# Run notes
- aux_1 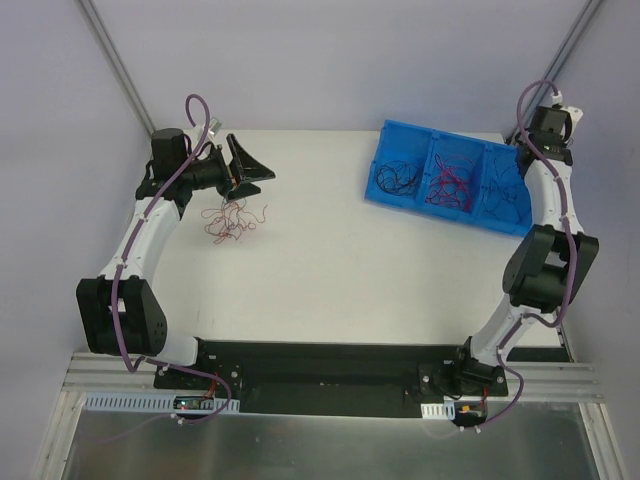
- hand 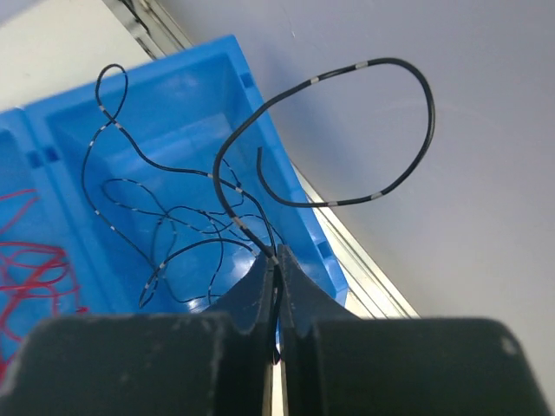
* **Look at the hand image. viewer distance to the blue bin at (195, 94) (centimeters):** 28.1
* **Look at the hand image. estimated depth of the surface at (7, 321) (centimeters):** 29.7
